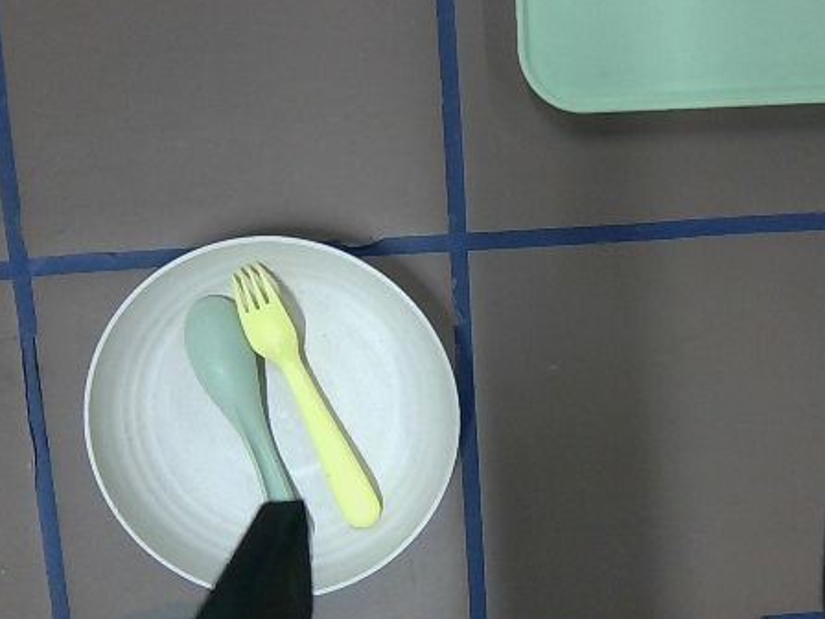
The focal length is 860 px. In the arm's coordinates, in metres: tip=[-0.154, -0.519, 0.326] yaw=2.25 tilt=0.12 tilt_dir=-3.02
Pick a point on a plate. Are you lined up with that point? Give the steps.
Plate: at (395, 408)
Where the gripper would land: (499, 323)
Offset right in the picture ~ -0.059 m
Offset up in the picture ~ -0.046 m
Picture right, in the arm's axes = (cos(yaw), sin(yaw)) = (cos(2.25), sin(2.25)) = (-0.628, 0.778)
Picture up, in the arm's axes = (-sin(yaw), cos(yaw)) = (-0.778, -0.628)
Move = offset right * picture right + offset up * picture up = -0.059 * (-0.628, 0.778) + (-0.046) * (-0.778, -0.628) = (0.073, -0.017) m
Goal = tip + move = (-0.154, -0.519) + (0.073, -0.017) = (-0.081, -0.536) m
Length of the move = sqrt(0.073**2 + (-0.017)**2) = 0.075 m
Lined up (within 0.02 m)? 0.075 >= 0.02, so no
